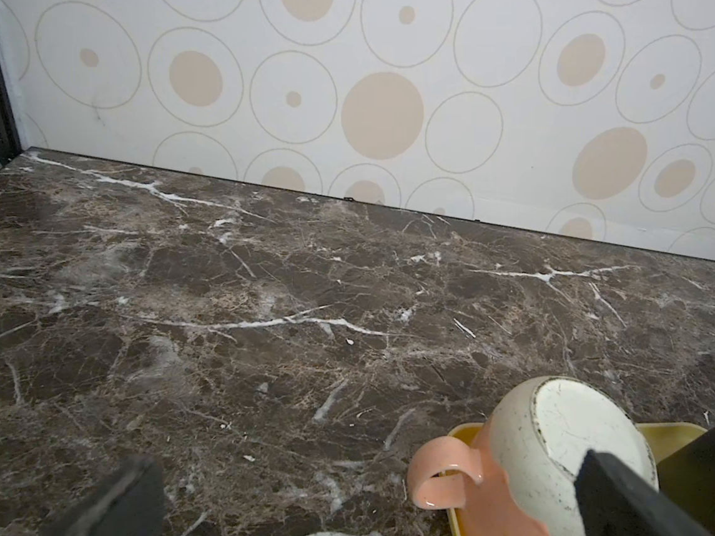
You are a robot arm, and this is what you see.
Counting everything to the gripper's left as seen by the camera, is the mug at (511, 495) one of the things counted? Answer in JSON. Answer: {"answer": "no"}
Would turning the camera right reduce the error in centring the mug at (511, 495)? Answer in JSON. Answer: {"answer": "yes"}
